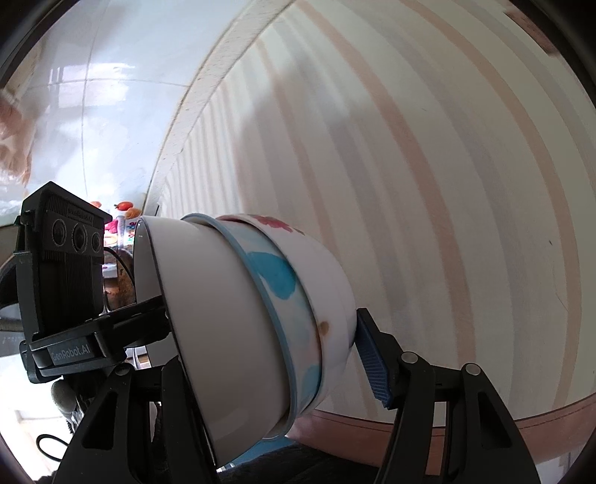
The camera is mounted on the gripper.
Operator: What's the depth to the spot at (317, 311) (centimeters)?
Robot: 8.5 cm.
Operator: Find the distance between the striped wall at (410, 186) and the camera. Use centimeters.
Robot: 12.9 cm.
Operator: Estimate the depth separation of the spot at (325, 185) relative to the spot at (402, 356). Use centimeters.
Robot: 9.9 cm.
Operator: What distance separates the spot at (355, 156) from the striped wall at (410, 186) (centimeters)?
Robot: 4.7 cm.
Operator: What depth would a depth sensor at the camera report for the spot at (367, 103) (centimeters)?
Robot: 13.7 cm.
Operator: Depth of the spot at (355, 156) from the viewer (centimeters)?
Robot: 15.3 cm.
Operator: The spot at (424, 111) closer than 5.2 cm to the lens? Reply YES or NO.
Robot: NO.
